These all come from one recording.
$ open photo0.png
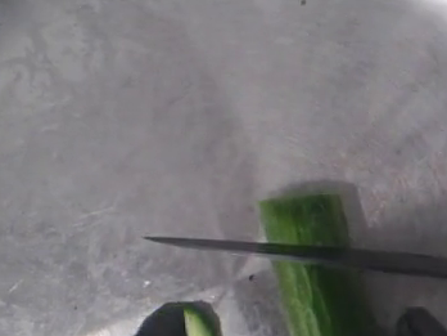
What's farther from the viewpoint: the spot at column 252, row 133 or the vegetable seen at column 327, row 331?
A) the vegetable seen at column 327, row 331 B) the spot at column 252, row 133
B) the spot at column 252, row 133
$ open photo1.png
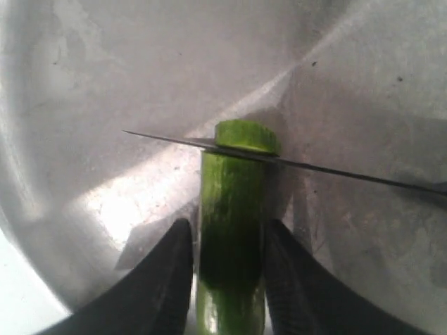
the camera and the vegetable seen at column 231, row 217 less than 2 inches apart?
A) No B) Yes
A) No
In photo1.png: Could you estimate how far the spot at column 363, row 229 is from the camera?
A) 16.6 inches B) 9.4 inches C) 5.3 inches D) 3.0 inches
C) 5.3 inches
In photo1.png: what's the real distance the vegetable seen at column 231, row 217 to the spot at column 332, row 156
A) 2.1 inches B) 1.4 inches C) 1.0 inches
A) 2.1 inches
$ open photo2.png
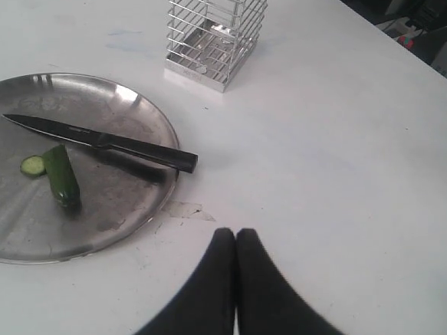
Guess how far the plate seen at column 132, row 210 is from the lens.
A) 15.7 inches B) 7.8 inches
A) 15.7 inches
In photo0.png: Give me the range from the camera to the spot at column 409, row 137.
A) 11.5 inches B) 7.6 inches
B) 7.6 inches
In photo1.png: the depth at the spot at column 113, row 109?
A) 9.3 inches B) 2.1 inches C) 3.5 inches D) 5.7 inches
D) 5.7 inches
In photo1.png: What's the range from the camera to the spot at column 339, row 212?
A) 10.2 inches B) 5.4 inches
B) 5.4 inches
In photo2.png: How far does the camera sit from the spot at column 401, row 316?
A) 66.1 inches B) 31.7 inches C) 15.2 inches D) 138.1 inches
C) 15.2 inches
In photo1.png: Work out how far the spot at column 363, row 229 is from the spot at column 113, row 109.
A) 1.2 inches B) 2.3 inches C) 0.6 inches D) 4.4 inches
D) 4.4 inches
